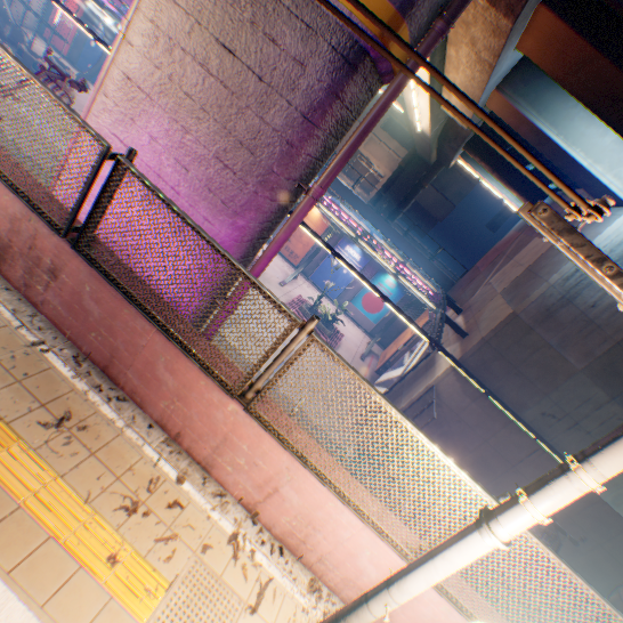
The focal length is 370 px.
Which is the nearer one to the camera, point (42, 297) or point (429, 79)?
point (42, 297)

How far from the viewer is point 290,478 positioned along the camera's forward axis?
13.1 ft

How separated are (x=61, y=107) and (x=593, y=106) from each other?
10.5m

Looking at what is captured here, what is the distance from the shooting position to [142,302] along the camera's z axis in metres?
3.95

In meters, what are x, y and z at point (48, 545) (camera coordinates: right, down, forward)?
(-2.07, 1.85, 3.09)

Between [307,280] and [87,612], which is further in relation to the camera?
[307,280]

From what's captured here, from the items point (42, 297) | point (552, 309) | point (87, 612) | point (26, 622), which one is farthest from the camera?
point (552, 309)

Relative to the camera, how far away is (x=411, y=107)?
15.5 meters

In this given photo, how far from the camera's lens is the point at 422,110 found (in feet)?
46.6

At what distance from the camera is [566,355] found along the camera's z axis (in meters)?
12.9

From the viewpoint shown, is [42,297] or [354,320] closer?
[42,297]

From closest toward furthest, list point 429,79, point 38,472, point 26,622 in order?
point 26,622
point 38,472
point 429,79

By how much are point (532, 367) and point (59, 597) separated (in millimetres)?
14661

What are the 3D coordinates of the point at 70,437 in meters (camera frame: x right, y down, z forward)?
(-2.34, 1.22, 3.75)

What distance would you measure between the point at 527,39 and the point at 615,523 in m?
17.2

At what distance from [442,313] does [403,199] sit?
21.2 meters

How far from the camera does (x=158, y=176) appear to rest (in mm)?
5397

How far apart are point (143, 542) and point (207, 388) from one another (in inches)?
56.6

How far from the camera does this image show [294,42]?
433cm

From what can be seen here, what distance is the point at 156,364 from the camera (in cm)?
415

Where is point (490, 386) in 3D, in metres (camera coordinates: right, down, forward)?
(7.04, 2.91, 14.11)

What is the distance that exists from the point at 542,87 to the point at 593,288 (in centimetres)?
689

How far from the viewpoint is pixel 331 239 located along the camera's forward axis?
26643mm
